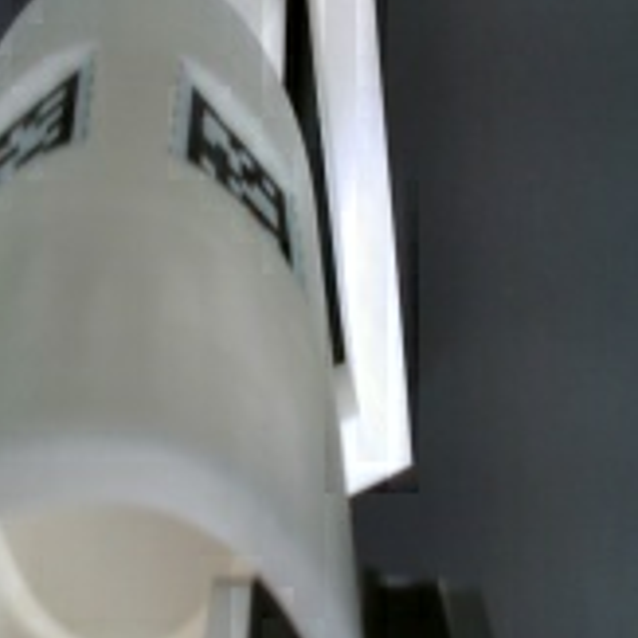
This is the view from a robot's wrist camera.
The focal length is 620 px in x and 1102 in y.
[request] What's the range from the camera to pixel x=455, y=56? Measure in meters. Number only.
[reply] 0.261
[request] From the camera, how far is pixel x=592, y=495? Measure in meters. Number only.
[reply] 0.318
[request] What's the length of the vector from pixel x=389, y=389 to pixel x=592, y=495? Measure in meters. Number only.
[reply] 0.131
[request] Estimate the true distance between pixel x=365, y=326 and pixel x=424, y=123. Measure in meters. Number only.
[reply] 0.058
[request] Using depth, how far is pixel x=334, y=236 from pixel x=495, y=444? Measure in meters. Number only.
[reply] 0.109
[request] Depth estimate for pixel x=334, y=236, please. Measure in meters. Number only.
[reply] 0.248
[request] Estimate depth: pixel x=495, y=444. Measure in meters. Number only.
[reply] 0.302
[request] What is the distance between the camera and pixel x=365, y=326? Measure in meters. Number only.
[reply] 0.246
